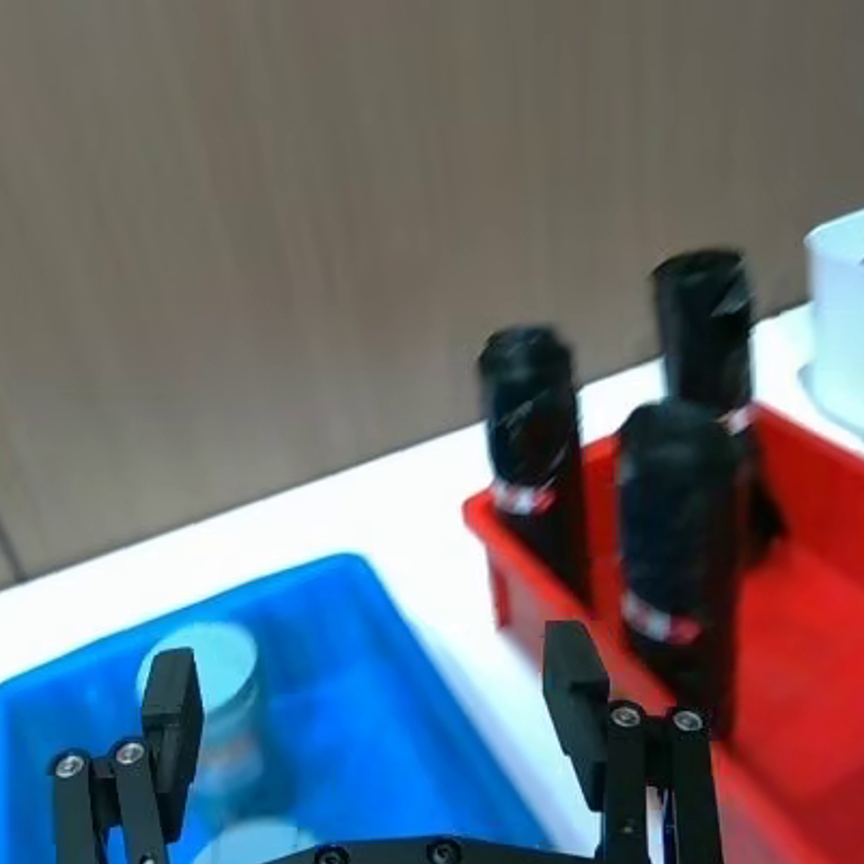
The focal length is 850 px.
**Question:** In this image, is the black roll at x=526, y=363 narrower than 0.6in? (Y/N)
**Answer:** N

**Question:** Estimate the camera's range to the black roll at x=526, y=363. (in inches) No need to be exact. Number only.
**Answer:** 14

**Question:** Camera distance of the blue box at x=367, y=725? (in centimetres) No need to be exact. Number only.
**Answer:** 39

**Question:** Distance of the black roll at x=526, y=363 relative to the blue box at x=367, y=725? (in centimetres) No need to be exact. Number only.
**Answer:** 18

